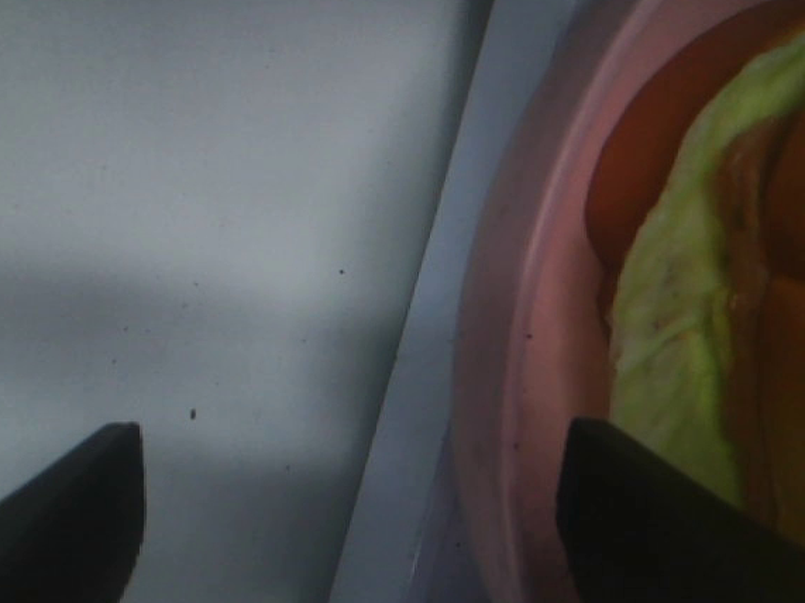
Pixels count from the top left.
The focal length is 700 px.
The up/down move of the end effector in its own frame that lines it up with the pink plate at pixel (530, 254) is 3 cm up.
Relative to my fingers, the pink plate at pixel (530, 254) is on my right.
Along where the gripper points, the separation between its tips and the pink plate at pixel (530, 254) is 2 cm.
